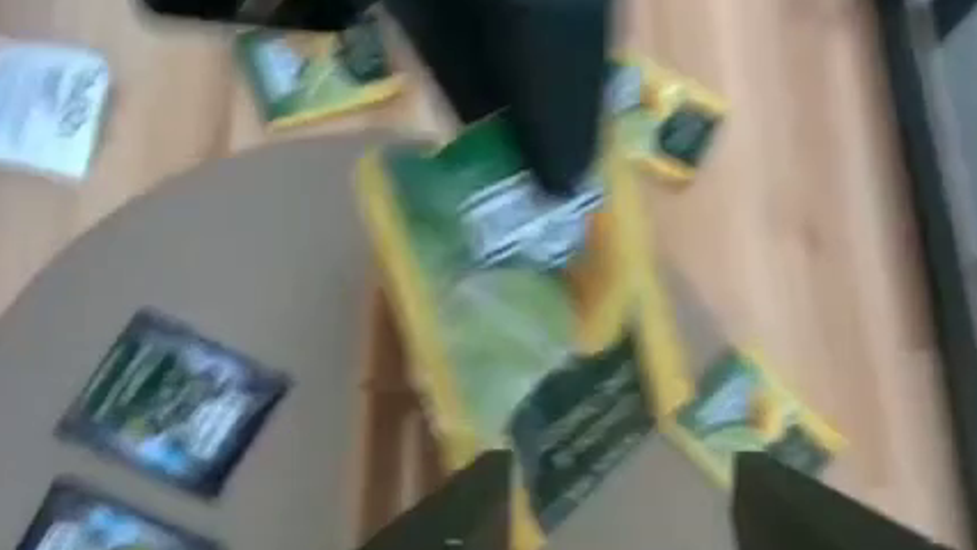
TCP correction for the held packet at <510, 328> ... left 2.0 cm / up 1.4 cm
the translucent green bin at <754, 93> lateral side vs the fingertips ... translucent green bin not visible
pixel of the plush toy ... not in frame
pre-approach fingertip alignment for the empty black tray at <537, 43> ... empty black tray not found
